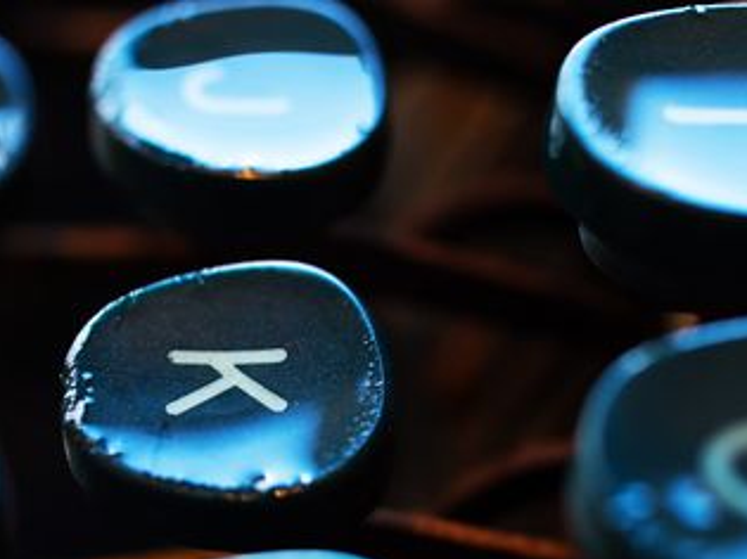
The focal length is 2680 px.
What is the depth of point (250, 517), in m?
0.114
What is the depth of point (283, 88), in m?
0.136
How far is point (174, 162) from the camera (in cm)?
13.1
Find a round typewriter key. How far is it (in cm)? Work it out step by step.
Position in the image: (231, 406)
Edge pixels: (65, 408), (385, 401)
Size in pixels = sqrt((385 - 65)^2 + (408 - 401)^2) = 320 px
Physical size ≈ 1.4 cm
Depth = focal length * physical size / size in pixels = 2680 * 1.4 / 320 = 11.7 cm
